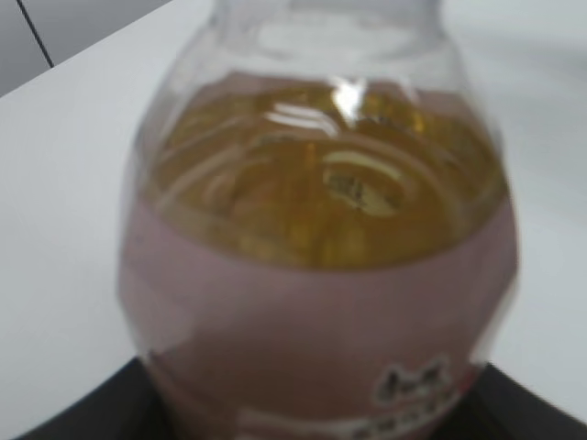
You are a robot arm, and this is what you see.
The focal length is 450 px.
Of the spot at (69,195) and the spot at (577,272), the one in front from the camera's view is the spot at (577,272).
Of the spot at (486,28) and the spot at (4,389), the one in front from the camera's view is the spot at (4,389).
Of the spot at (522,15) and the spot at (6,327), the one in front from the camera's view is the spot at (6,327).
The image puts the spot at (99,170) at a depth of 30.3 centimeters.
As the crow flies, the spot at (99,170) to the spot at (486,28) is 33.2 centimeters.
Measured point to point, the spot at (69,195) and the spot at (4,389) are 12.2 centimeters apart.
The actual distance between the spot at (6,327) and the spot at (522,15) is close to 44.8 centimeters.
